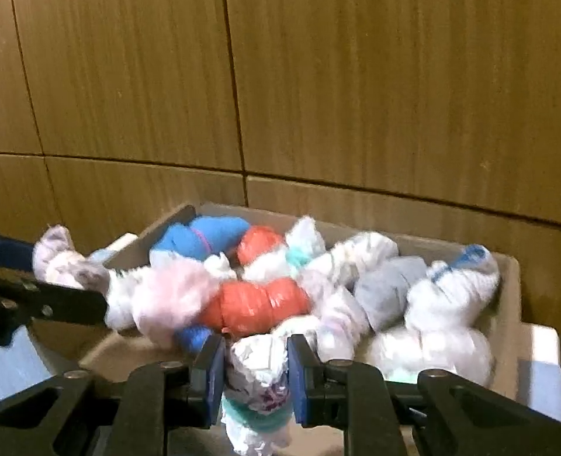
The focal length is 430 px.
| distance from camera to pixel [174, 220] | 0.378 meters |
| lens-to-pixel [253, 78] distance | 0.314 meters |
| pixel [200, 378] camera distance | 0.086 meters |
| pixel [137, 442] distance from lens | 0.060 meters |
| pixel [38, 214] observed depth | 0.558 meters |
| pixel [232, 6] distance from viewpoint | 0.289 meters |
